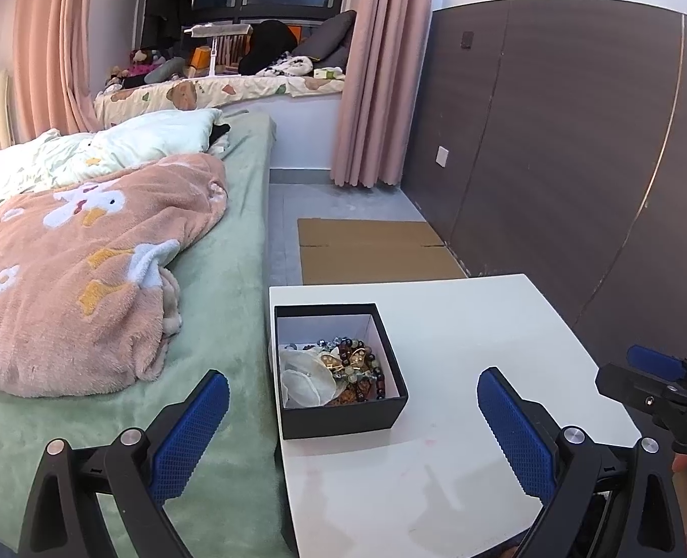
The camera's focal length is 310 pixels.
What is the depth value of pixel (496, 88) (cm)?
94.3 centimetres

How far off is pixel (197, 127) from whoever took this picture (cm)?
74.7 centimetres

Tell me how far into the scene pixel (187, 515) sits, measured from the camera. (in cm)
17.7 centimetres

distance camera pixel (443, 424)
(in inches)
11.0 inches

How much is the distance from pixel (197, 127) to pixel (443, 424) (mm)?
912 millimetres

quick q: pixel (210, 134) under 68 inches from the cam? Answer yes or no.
Yes

